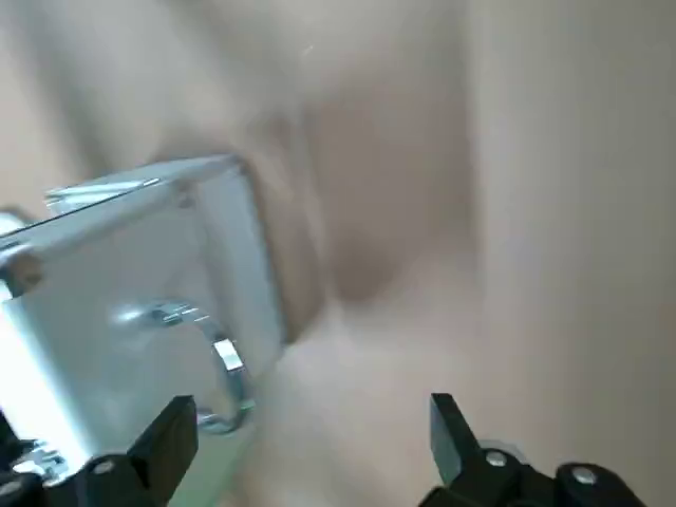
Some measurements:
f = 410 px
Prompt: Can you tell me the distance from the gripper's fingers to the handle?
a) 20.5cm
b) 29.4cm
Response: a

